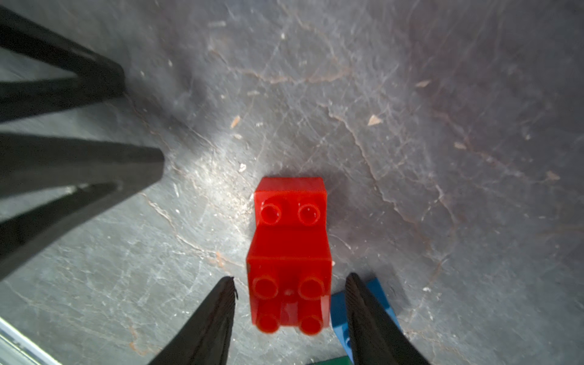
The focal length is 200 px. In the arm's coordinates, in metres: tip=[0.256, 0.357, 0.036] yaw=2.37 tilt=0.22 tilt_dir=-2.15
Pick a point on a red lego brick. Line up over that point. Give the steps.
Red lego brick: at (289, 255)
Spot straight below the gripper: (288, 293)
Error right in the picture ≈ 0.000 m
Error up in the picture ≈ 0.023 m
Picture right, in the arm's axes = (cos(yaw), sin(yaw)) = (cos(2.37), sin(2.37)) = (-0.717, 0.697)
Picture up, in the arm's axes = (-sin(yaw), cos(yaw)) = (-0.697, -0.717)
Move = error right * picture right + error up * picture up = 0.000 * (-0.717, 0.697) + 0.023 * (-0.697, -0.717) = (-0.016, -0.016) m
Goal = tip + move = (0.256, 0.357) + (-0.016, -0.016) = (0.240, 0.341) m
Length of the move = sqrt((-0.016)^2 + (-0.016)^2) = 0.023 m
Lined up before moving (within 0.02 m)? 0.023 >= 0.02, so no
